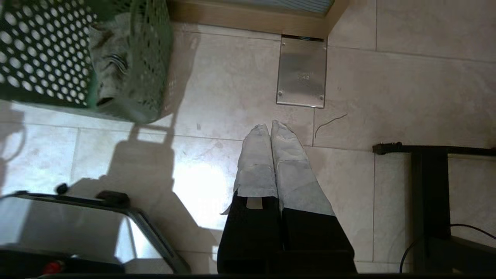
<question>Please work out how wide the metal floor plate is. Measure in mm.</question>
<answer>roughly 159 mm</answer>
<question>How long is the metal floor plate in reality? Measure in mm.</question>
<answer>roughly 223 mm</answer>
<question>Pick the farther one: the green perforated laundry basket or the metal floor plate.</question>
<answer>the metal floor plate</answer>
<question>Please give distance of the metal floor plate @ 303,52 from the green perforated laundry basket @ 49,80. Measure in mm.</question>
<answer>roughly 723 mm</answer>
